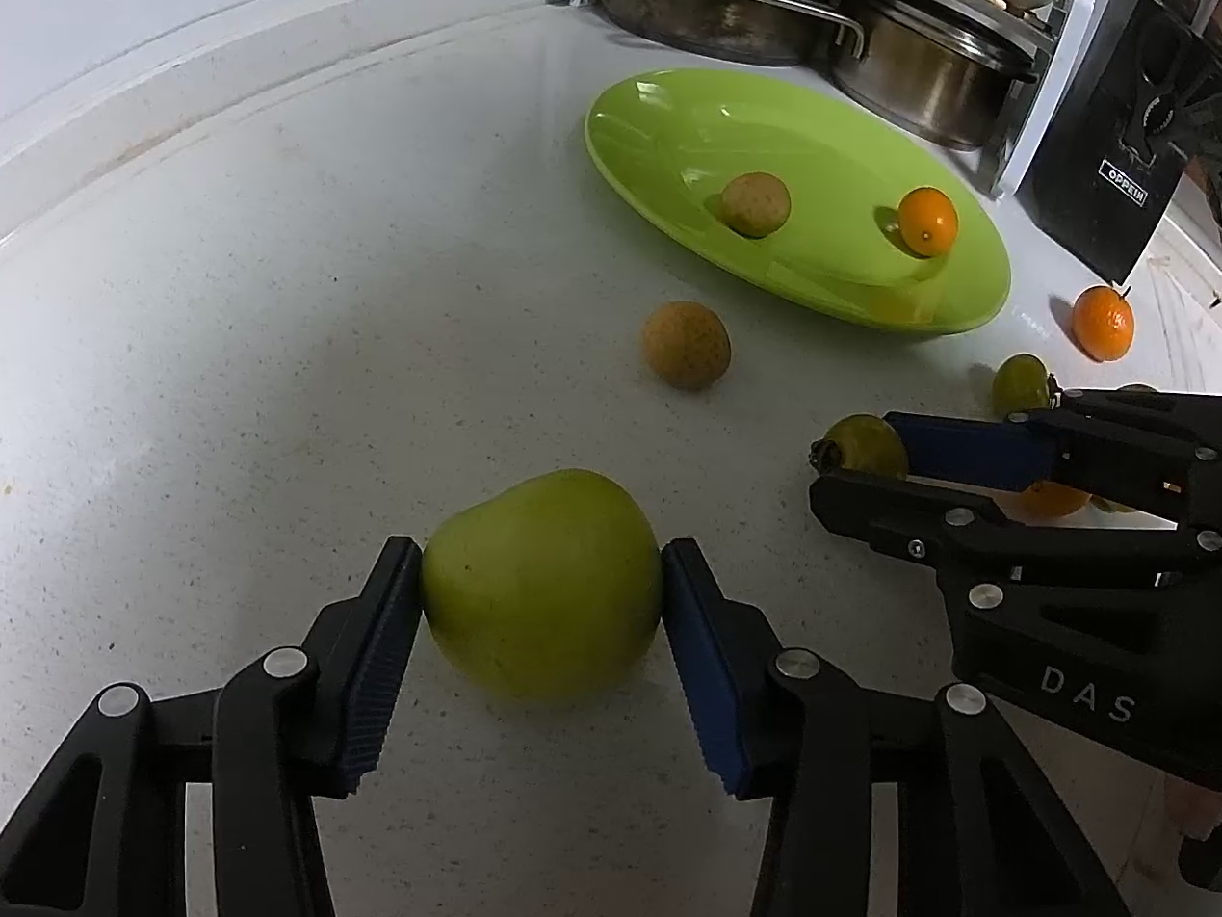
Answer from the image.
If you spun the picture half a turn, which of the small tan fruit at 683,340 or the pale green fruit at 538,579 would sit higher in the frame?

the pale green fruit

A laser rangefinder at the camera fires one pulse that strikes both the small tan fruit at 683,340 and the pale green fruit at 538,579. Does the reflection off the small tan fruit at 683,340 come back earlier?

no

